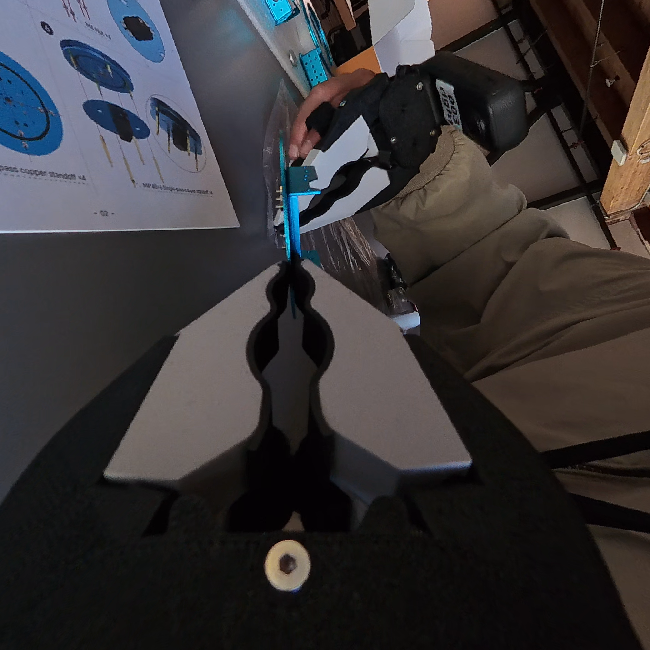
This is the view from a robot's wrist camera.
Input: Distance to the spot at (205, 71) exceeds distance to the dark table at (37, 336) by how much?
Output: 141 millimeters.
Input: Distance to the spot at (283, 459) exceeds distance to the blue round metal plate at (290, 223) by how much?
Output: 95 millimeters.
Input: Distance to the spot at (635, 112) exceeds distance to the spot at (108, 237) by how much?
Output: 3918 millimeters.
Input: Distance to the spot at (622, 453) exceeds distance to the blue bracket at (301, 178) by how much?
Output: 99 millimeters.
